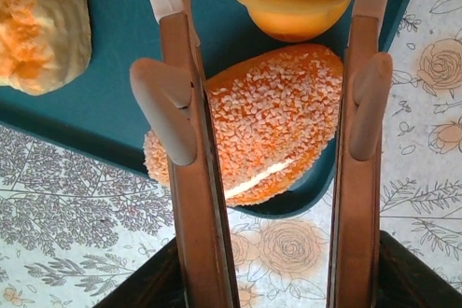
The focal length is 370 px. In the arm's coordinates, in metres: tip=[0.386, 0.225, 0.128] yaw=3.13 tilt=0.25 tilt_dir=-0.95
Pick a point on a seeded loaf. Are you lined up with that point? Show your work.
Seeded loaf: at (274, 102)
Spot straight below the gripper: (301, 157)
Error right in the picture ≈ -0.010 m
Error up in the picture ≈ 0.027 m
Picture right, in the arm's axes = (cos(yaw), sin(yaw)) = (cos(3.13), sin(3.13)) = (-1.000, 0.012)
Picture up, in the arm's axes = (-sin(yaw), cos(yaw)) = (-0.012, -1.000)
Move = error right · picture right + error up · picture up = -0.010 · (-1.000, 0.012) + 0.027 · (-0.012, -1.000) = (0.010, -0.027) m
New position = tip + move = (0.386, 0.225) + (0.010, -0.027) = (0.396, 0.198) m
Length of the move = √(0.010² + (-0.027)²) = 0.029 m
Lined up (within 0.02 m)? 0.029 ≥ 0.02, so no
